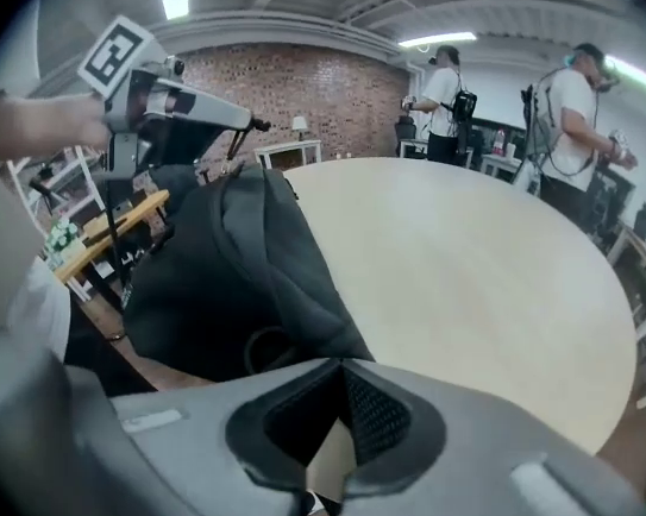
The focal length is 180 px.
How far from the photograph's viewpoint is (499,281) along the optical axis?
161 mm

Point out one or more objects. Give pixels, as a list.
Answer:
- bag [227,272]

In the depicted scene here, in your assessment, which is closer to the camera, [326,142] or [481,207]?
[481,207]

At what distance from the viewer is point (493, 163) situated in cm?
121.6

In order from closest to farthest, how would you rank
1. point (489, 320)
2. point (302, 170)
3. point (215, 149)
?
point (489, 320) < point (302, 170) < point (215, 149)

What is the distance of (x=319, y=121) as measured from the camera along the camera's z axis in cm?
265.8

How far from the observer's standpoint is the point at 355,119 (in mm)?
2928

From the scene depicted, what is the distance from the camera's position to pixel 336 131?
2.895m

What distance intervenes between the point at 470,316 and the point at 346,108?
3805 millimetres

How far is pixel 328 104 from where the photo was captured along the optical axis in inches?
100.47

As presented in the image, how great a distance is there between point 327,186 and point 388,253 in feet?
1.014

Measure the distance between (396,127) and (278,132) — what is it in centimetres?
225.0

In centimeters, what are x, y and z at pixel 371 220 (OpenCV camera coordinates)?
(8.4, -6.6, 30.1)

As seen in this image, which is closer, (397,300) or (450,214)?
(397,300)

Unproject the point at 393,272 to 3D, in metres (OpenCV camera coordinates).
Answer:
(0.083, 0.017, 0.202)

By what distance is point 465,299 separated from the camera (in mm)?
155

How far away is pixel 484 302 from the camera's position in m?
0.146

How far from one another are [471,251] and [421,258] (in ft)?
0.278
